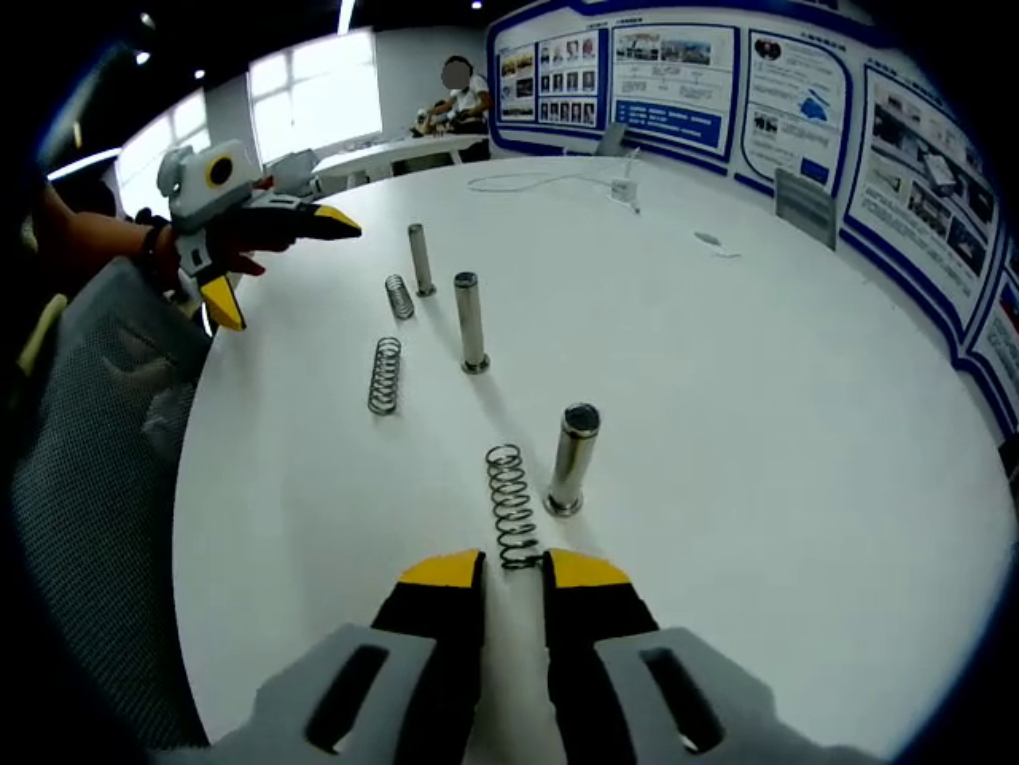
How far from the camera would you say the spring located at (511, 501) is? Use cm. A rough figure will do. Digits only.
14
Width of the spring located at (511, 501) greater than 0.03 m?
no
